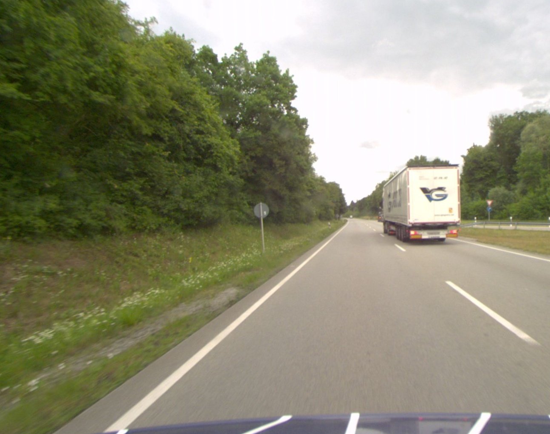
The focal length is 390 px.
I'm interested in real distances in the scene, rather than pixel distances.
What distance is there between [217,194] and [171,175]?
314 centimetres

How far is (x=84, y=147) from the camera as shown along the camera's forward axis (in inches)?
610

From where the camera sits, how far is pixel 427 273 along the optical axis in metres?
10.1

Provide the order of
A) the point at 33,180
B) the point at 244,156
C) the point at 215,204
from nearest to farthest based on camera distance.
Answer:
the point at 33,180
the point at 215,204
the point at 244,156

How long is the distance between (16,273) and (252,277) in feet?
17.1

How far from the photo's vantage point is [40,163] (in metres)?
10.8

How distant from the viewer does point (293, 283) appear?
32.4 feet

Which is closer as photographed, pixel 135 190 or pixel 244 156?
pixel 135 190

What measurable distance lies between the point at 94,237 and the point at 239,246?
843 cm

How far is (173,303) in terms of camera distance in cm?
846

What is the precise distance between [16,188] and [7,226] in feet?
3.69

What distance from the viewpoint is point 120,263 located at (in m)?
11.7

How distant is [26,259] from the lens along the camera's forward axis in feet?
31.5

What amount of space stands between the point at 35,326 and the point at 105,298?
2063 millimetres

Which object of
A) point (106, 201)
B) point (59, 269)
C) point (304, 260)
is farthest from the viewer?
point (304, 260)

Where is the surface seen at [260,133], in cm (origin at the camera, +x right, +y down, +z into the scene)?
(-60, -534, 2564)

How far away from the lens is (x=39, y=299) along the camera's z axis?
852 cm

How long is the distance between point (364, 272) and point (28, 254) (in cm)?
802

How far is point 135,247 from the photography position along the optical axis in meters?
13.0

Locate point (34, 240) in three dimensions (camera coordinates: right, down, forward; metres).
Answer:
(-5.38, 0.55, 10.45)

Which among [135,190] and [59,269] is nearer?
[59,269]

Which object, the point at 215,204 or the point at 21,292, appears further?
the point at 215,204

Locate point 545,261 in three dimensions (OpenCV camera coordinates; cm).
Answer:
(872, 146, 1087)
